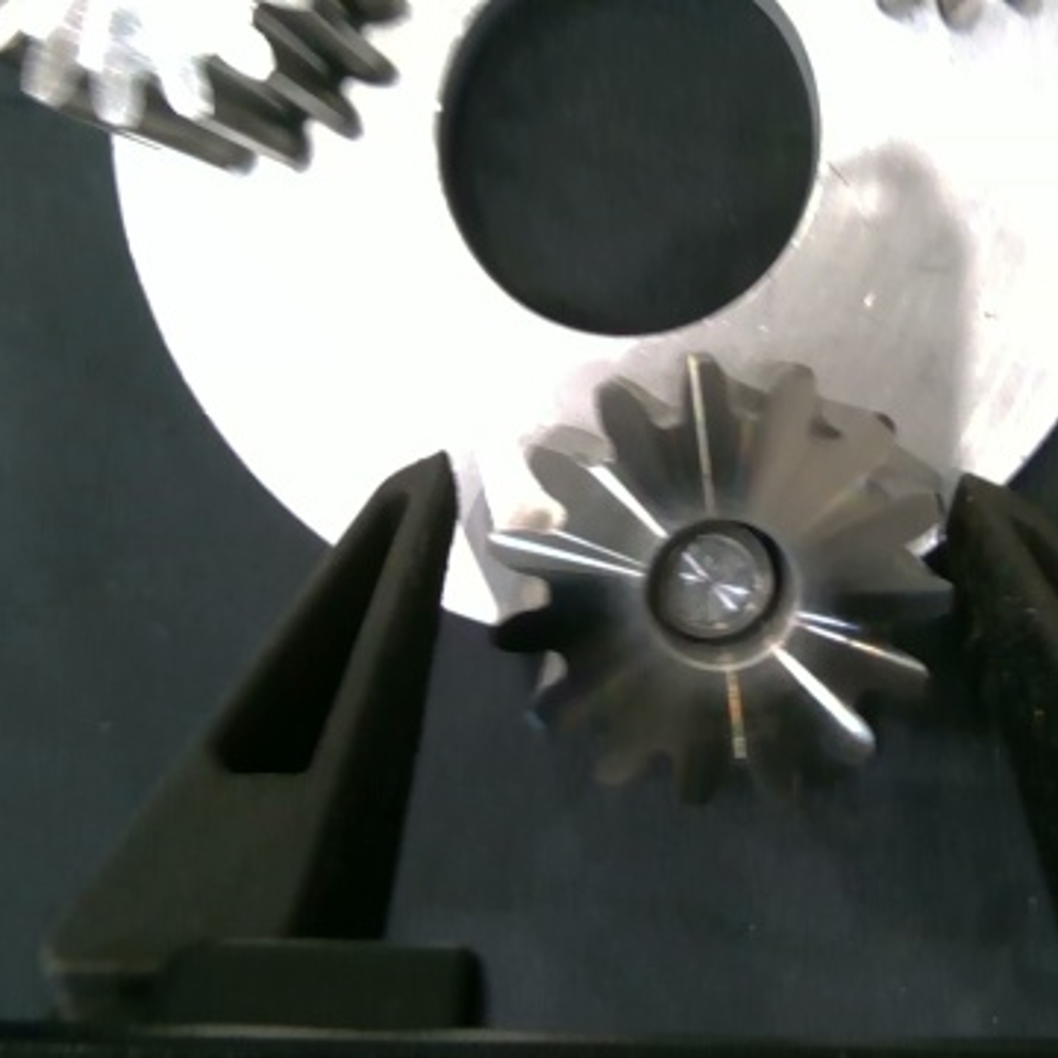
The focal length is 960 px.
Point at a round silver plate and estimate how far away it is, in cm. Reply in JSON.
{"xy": [365, 357], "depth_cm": 13.3}
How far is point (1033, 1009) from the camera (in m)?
0.155
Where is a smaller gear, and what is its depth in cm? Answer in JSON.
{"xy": [724, 559], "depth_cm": 10.5}
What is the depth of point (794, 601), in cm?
10.4
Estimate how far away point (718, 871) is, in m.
0.152
